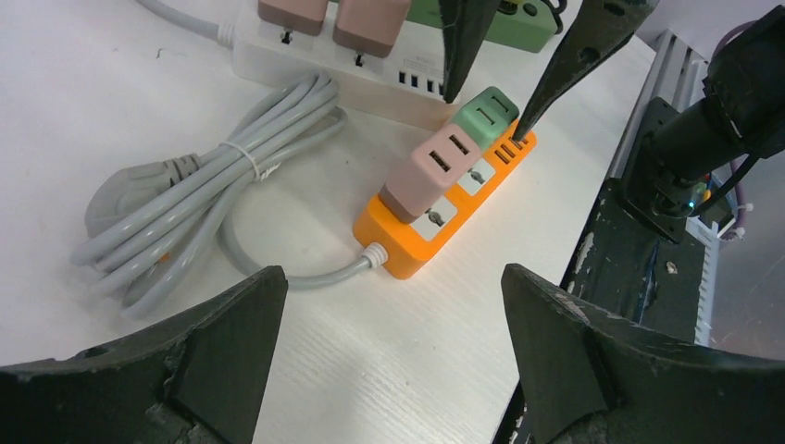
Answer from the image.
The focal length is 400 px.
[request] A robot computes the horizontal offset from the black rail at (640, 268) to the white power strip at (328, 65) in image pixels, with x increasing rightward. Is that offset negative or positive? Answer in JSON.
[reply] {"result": "negative"}
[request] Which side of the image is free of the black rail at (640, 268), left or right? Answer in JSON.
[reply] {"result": "left"}
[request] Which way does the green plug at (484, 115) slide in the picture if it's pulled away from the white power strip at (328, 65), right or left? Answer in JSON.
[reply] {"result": "right"}
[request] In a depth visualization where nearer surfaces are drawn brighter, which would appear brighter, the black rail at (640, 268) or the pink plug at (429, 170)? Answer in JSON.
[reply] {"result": "the pink plug"}
